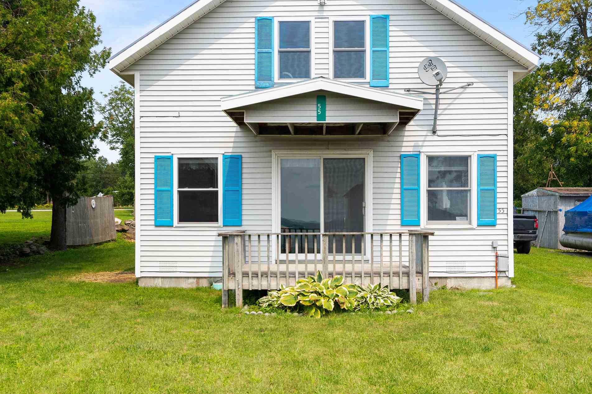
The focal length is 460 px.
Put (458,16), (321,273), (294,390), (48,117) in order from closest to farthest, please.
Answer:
(294,390) < (321,273) < (458,16) < (48,117)

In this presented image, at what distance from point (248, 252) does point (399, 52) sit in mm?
5009

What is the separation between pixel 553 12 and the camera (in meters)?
22.8

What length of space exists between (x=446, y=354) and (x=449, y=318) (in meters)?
1.77

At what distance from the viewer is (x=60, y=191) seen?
1475cm

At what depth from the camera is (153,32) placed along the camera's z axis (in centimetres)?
918

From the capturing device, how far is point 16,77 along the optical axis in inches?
406

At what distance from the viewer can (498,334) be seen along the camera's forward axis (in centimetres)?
594

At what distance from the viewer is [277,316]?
7.04 metres

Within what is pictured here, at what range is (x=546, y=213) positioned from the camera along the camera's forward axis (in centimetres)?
1882

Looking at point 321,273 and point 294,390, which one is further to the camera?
point 321,273

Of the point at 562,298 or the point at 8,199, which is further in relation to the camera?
the point at 8,199

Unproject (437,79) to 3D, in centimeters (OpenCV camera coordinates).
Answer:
(275, -227, 888)

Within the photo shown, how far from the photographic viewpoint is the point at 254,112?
7946mm

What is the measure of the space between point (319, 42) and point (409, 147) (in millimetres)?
2800

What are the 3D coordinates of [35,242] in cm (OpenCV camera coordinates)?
(-934, 166, 1672)

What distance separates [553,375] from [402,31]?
7.08 m

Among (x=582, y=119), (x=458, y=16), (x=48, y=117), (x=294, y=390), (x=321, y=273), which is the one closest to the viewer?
(x=294, y=390)

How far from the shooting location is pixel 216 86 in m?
9.43

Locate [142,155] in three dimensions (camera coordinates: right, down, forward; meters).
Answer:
(-3.10, -0.84, 9.40)

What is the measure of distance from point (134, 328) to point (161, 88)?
5.10m

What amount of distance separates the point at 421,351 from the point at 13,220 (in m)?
35.0

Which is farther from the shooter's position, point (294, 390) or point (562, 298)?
point (562, 298)
